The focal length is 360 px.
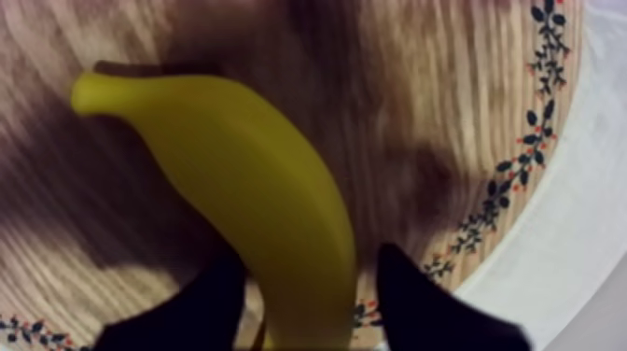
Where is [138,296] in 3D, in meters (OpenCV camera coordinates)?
(-0.072, 0.047, 0.123)

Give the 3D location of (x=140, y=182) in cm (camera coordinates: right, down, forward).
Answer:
(-5.8, 0.2, 10.5)

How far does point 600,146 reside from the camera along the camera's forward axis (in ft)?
0.52

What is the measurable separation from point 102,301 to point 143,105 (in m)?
0.09

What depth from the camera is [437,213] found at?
136 millimetres

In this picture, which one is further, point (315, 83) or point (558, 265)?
point (558, 265)

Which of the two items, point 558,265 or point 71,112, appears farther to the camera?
point 558,265

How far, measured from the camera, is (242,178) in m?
0.08

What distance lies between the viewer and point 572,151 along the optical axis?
0.15m

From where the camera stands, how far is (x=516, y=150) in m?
0.13

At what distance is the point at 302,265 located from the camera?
0.10 meters

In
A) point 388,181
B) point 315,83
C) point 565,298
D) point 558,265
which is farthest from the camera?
point 565,298

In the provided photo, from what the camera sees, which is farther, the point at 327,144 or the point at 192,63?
the point at 327,144

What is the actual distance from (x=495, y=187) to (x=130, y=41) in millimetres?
140

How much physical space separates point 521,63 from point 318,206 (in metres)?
0.09

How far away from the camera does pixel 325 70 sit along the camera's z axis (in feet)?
0.34

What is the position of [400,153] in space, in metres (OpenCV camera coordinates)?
(0.027, -0.008, 0.123)

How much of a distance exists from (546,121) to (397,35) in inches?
2.91

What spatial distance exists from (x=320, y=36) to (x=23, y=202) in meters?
0.12

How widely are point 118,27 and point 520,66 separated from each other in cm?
13.1

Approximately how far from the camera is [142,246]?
11.6cm

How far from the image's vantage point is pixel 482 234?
145 mm

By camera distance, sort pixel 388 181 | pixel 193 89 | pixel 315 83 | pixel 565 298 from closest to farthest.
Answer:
pixel 193 89 → pixel 315 83 → pixel 388 181 → pixel 565 298
